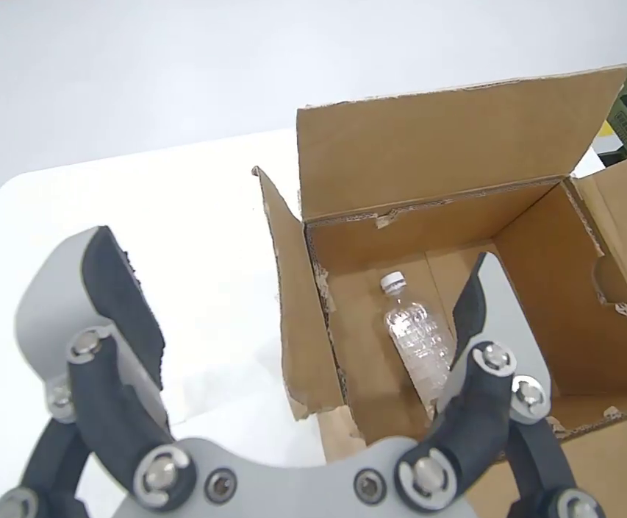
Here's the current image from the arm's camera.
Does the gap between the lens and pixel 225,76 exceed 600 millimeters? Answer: Yes.
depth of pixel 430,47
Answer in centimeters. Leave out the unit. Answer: 157.2
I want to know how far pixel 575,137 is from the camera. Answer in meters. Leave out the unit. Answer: 0.336
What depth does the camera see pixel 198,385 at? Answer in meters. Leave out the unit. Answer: 0.434
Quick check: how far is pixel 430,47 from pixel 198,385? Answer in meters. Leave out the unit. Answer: 1.747
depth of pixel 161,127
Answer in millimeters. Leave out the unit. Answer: 1306
